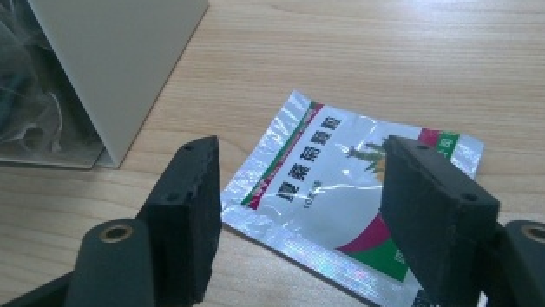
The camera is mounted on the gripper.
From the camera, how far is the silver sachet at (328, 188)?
Roughly 5.7 in.

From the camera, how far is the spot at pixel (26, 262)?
Roughly 6.3 in.

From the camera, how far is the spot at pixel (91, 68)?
Roughly 6.1 in.

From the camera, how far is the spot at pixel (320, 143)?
Roughly 6.2 in.

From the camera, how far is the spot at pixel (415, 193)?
Roughly 3.2 in.

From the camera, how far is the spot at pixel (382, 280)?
Roughly 5.0 in.

